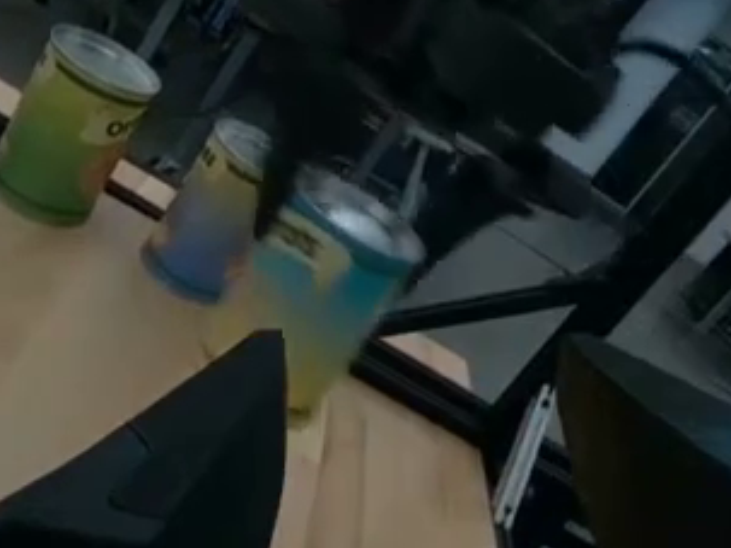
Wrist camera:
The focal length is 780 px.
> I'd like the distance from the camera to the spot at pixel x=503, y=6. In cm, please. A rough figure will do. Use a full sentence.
In this image, the depth of the spot at pixel x=503, y=6 is roughly 29 cm.
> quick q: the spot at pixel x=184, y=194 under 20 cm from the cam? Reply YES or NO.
NO.
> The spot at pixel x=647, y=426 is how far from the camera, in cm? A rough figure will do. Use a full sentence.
Measured from the camera, the spot at pixel x=647, y=426 is 8 cm away.
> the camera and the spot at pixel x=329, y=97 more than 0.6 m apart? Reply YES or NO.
NO.
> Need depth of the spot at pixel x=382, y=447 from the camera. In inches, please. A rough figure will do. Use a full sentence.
In this image, the depth of the spot at pixel x=382, y=447 is roughly 30 in.
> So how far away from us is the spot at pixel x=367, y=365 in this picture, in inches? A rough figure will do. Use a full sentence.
The spot at pixel x=367, y=365 sits 33 in from the camera.
